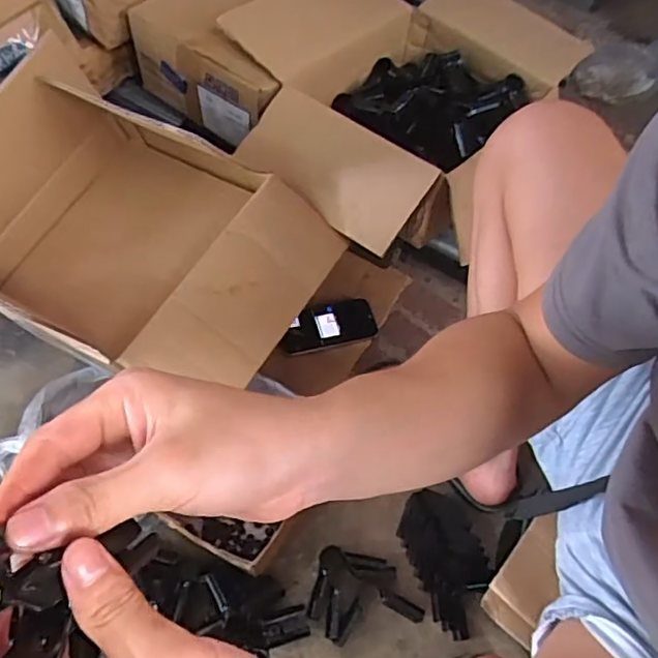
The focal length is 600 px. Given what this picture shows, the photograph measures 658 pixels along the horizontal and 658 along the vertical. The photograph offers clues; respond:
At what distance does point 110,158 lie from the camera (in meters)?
0.85

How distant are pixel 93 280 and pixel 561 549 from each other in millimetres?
635

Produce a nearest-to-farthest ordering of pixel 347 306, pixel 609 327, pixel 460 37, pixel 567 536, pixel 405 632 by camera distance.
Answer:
pixel 609 327
pixel 567 536
pixel 405 632
pixel 347 306
pixel 460 37

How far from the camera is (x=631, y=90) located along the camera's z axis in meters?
1.12

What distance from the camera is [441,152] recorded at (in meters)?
0.91

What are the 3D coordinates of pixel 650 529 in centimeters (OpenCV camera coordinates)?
(22.1, 13.8, 41.2)

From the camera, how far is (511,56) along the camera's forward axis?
3.365 feet

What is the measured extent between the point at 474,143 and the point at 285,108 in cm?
29.6

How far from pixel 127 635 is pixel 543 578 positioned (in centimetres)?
53.4

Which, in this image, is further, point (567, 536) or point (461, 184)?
point (461, 184)

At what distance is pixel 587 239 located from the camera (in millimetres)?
363

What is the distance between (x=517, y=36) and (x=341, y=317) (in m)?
0.60

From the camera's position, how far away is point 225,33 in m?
0.88

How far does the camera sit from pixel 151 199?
860mm

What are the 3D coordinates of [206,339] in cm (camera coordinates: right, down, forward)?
(-14.6, 1.3, 71.1)

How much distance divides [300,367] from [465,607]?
378 mm

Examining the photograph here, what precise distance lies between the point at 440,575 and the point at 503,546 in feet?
0.28

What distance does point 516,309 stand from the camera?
429 mm

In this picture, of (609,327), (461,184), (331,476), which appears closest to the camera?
(331,476)

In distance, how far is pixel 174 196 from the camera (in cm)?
86.6

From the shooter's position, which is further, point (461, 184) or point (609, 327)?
point (461, 184)

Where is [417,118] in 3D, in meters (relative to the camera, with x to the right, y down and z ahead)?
(0.135, -0.321, 0.911)

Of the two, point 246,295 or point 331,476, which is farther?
point 246,295
